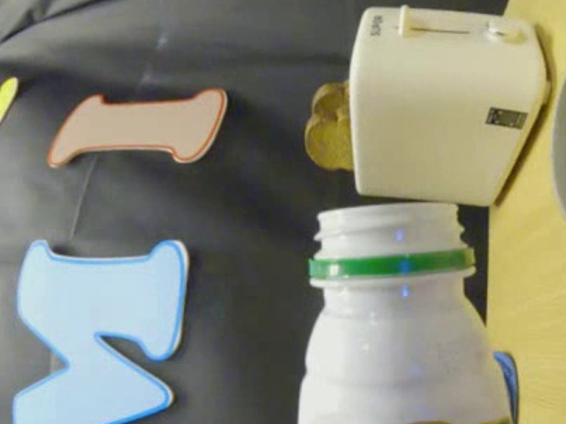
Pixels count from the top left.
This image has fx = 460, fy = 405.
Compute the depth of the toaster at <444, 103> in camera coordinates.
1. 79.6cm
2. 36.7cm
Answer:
2. 36.7cm
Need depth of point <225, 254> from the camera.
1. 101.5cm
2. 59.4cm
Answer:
2. 59.4cm
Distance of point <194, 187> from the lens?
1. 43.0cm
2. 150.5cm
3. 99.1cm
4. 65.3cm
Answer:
4. 65.3cm
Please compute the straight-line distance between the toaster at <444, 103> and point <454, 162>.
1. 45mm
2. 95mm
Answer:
2. 95mm
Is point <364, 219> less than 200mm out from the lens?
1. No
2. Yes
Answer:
2. Yes
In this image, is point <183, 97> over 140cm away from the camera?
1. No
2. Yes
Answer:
1. No
